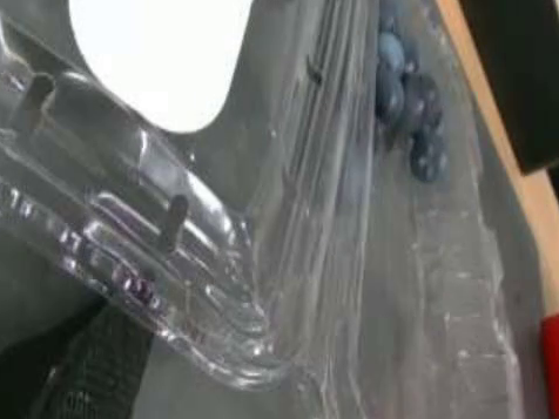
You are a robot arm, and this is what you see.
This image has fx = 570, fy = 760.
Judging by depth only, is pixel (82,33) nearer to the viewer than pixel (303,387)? yep
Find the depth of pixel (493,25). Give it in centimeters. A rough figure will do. 53 centimeters
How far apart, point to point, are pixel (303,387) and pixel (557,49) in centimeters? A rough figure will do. 46 centimeters
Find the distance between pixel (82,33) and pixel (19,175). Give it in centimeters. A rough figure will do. 3 centimeters
